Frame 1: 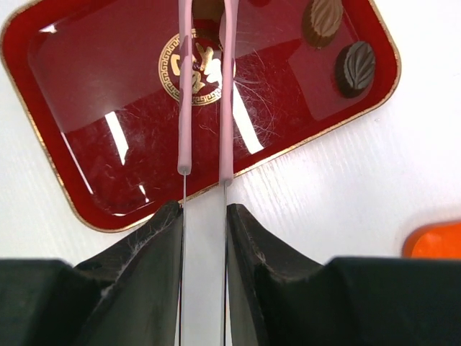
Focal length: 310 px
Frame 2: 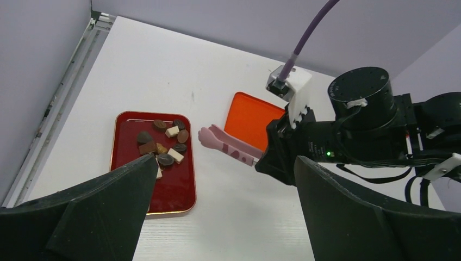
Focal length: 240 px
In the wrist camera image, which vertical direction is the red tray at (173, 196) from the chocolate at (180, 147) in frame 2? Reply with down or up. down
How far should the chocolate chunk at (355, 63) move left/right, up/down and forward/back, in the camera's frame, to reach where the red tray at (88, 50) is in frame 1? 7.3 in to the left, 0.7 in up and 0.8 in forward
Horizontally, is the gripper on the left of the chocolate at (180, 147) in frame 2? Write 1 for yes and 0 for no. 0
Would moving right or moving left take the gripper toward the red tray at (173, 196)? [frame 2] left
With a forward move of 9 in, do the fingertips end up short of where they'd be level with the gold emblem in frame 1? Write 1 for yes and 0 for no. 0
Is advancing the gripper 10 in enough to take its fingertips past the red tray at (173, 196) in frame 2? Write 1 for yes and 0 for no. 1
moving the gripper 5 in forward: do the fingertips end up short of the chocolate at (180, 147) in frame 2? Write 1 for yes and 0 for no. 1
